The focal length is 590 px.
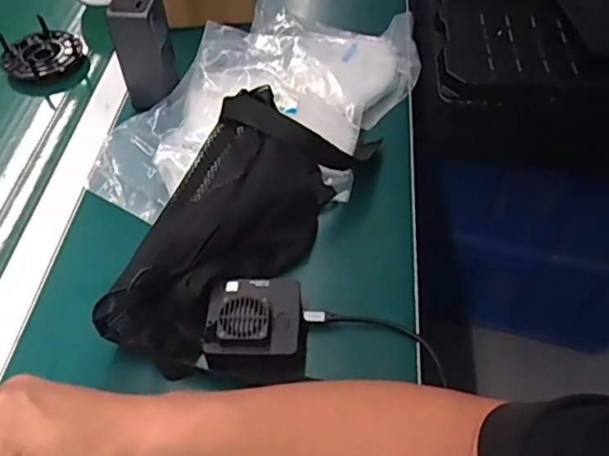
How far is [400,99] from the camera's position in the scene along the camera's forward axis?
2.232 feet

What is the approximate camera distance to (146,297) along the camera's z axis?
47.8 cm

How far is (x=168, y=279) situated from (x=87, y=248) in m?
0.127

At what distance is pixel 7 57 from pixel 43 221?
26.3 centimetres

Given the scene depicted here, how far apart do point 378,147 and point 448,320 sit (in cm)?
83.3

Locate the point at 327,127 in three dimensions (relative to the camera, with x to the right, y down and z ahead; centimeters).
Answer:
(2.4, -10.8, 63.7)

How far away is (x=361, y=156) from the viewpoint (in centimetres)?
62.9

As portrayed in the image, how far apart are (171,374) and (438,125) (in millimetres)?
534

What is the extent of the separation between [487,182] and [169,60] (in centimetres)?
53.7

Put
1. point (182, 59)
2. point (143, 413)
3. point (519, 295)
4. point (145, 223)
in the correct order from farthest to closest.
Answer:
point (519, 295) → point (182, 59) → point (145, 223) → point (143, 413)

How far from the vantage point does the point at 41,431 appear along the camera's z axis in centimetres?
31.9

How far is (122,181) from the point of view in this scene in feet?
1.990

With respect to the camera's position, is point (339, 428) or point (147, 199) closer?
point (339, 428)

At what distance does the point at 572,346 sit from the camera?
4.304 feet

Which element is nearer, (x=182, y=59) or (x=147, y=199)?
(x=147, y=199)

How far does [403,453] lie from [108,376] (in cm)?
26.1

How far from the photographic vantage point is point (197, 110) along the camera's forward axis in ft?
2.087

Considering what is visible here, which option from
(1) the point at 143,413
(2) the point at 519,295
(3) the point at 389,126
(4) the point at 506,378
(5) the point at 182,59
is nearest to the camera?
(1) the point at 143,413

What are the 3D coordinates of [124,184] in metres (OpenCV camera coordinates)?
(-0.185, -0.045, 0.606)

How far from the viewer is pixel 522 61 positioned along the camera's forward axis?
0.748 meters

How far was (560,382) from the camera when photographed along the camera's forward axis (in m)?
1.391

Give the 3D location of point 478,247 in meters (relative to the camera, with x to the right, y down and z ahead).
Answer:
(0.339, 0.038, 1.150)

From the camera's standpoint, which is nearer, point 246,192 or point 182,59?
point 246,192
